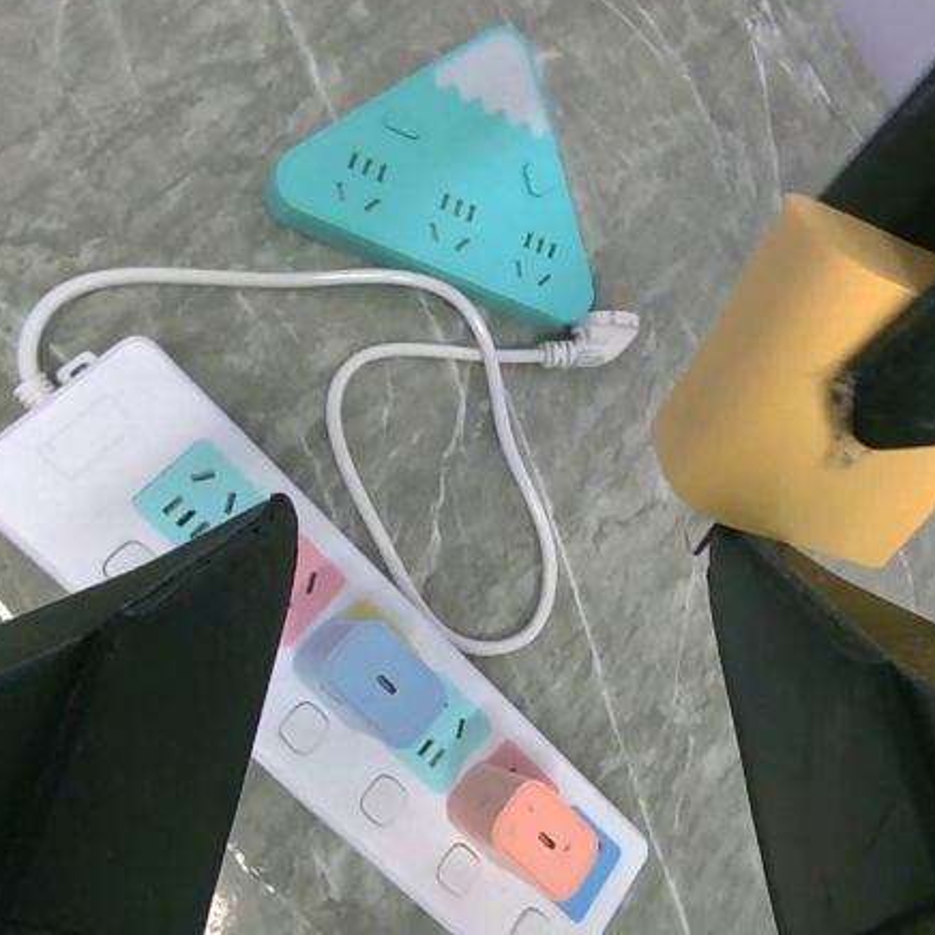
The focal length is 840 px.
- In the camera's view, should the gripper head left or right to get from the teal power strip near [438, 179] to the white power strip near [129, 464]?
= left
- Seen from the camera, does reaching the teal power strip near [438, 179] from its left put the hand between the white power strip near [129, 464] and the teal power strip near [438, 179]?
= yes
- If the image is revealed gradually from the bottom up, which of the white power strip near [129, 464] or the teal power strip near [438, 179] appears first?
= the white power strip
